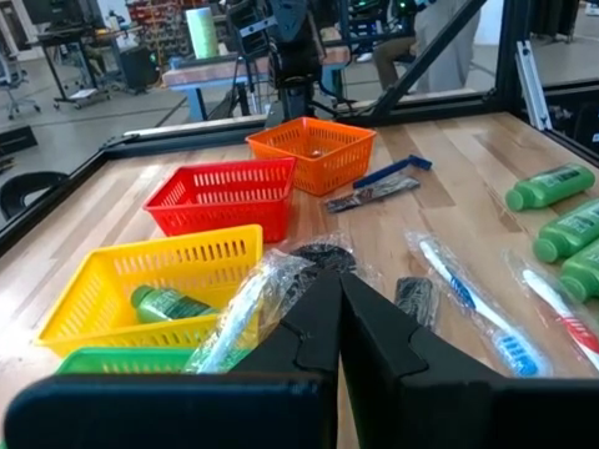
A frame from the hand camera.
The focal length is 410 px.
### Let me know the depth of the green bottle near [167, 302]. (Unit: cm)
Roughly 32.5 cm.

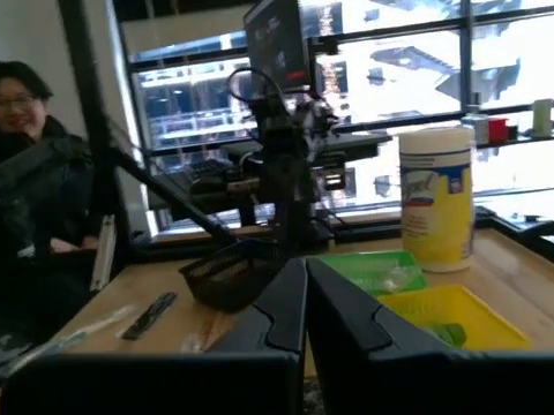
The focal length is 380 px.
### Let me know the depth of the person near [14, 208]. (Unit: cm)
Roughly 76.2 cm.

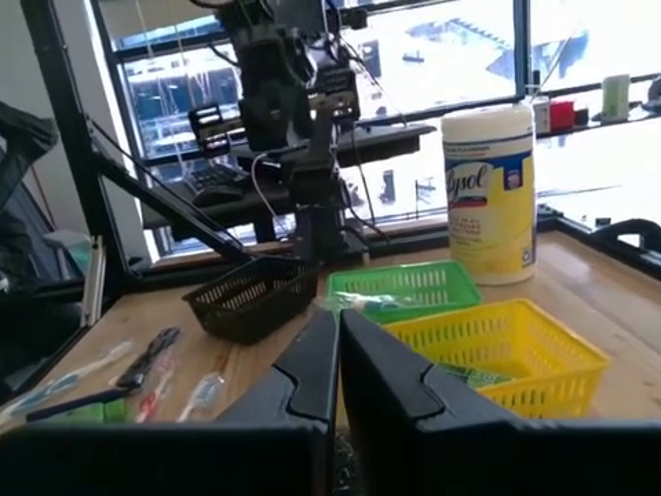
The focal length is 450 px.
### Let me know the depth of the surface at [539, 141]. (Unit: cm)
Roughly 221.6 cm.

